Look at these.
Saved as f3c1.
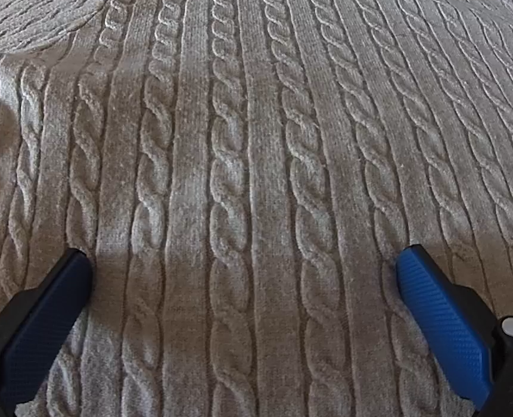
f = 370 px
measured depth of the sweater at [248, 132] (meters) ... 0.16
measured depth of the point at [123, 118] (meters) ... 0.16
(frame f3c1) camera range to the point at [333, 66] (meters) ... 0.19
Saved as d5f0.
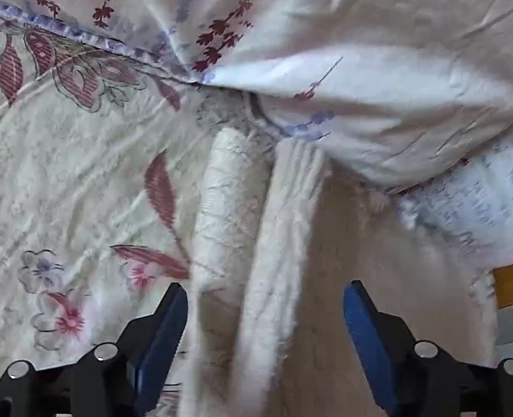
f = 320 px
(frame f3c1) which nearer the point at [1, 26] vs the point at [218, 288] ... point at [218, 288]
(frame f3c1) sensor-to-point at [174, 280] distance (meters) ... 0.13
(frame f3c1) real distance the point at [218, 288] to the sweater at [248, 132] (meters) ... 0.07
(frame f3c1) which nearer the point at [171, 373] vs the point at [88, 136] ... point at [171, 373]
